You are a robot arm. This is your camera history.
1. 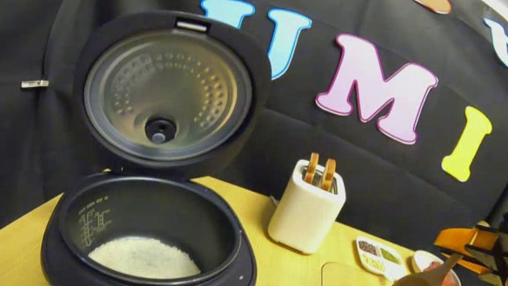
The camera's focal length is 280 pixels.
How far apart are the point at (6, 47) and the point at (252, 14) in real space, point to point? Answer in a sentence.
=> They're about 0.753 metres apart.
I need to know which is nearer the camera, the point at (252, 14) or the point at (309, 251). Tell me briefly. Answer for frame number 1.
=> Going with the point at (309, 251).
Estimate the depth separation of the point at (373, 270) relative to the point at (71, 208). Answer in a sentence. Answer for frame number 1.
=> The gap is 0.321 metres.
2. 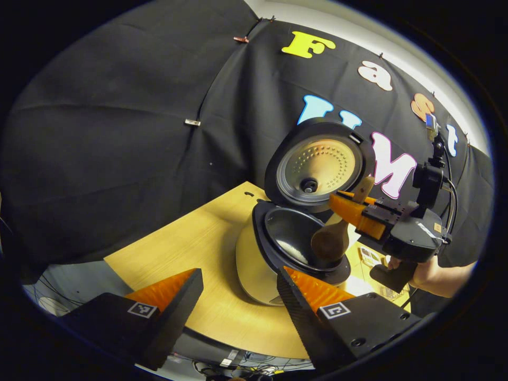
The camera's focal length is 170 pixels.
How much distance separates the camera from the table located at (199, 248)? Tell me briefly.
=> About 0.369 metres from the camera.
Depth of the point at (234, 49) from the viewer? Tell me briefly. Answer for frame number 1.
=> Estimated at 0.297 metres.
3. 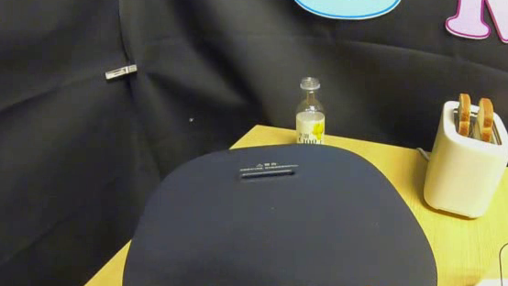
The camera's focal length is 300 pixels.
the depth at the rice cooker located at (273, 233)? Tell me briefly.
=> Approximately 0.195 metres.
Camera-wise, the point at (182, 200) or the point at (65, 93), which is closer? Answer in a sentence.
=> The point at (182, 200) is closer.
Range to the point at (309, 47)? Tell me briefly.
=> Approximately 0.692 metres.
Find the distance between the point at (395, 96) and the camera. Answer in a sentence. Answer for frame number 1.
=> It's 0.801 metres away.
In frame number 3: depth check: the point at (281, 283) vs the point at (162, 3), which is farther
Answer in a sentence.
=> The point at (162, 3) is deeper.
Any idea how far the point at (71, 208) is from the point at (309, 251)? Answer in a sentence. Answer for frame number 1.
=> The distance is about 0.496 metres.
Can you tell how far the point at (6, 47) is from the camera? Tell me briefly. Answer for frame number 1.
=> Maybe 0.557 metres.
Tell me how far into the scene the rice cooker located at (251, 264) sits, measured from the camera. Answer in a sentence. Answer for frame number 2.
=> It's 0.266 metres away.
